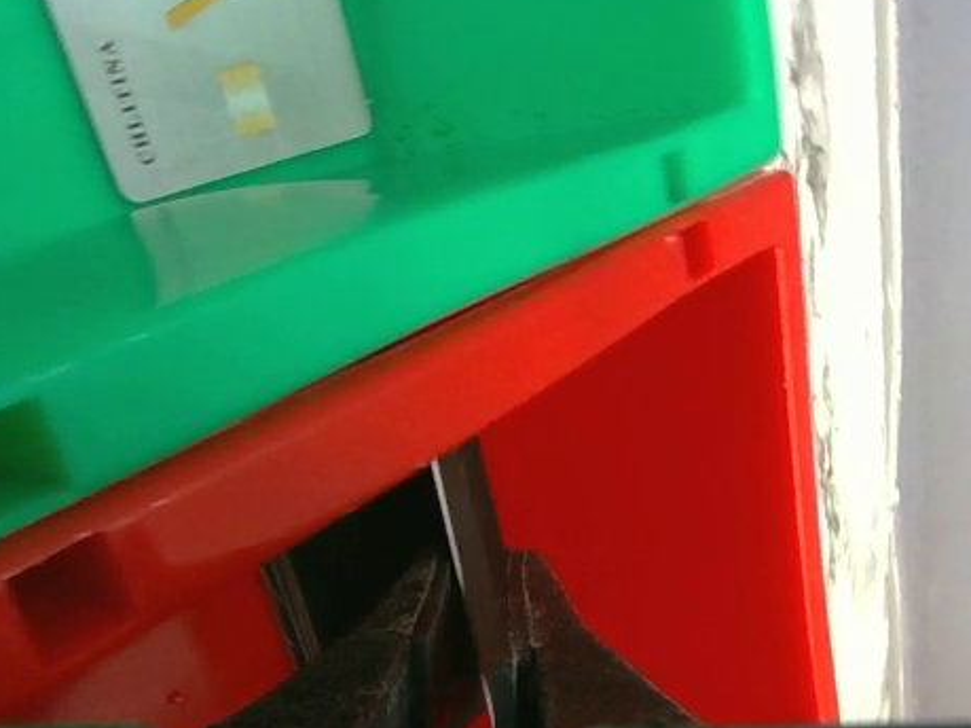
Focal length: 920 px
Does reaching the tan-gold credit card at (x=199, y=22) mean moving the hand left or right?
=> left
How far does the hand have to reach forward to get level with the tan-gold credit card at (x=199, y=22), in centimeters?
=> 6.2 cm
